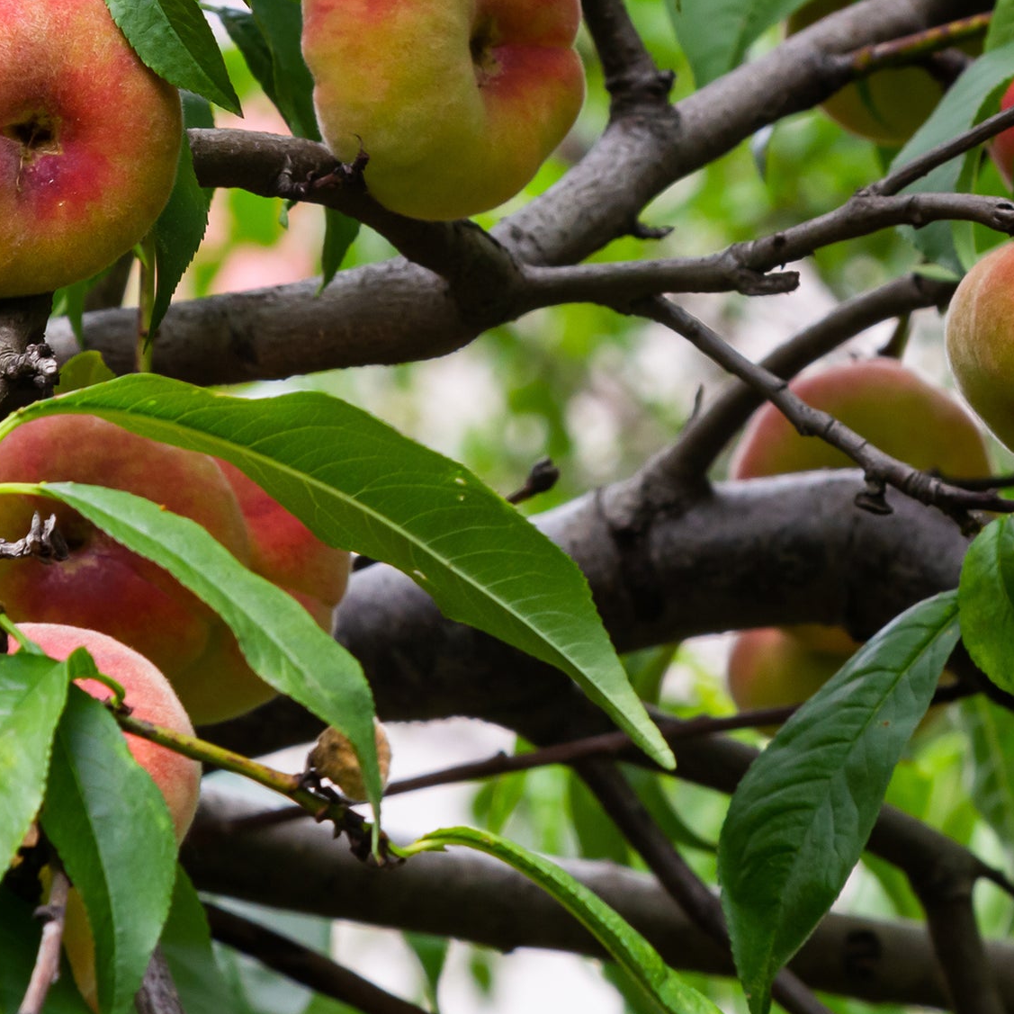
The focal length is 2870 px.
Query: how far away is the green leaf at column 388, row 515 from the camera in this shot
[millimetres] Roughly is fine. Spell it out.
Result: Four hundred seventy-five millimetres.
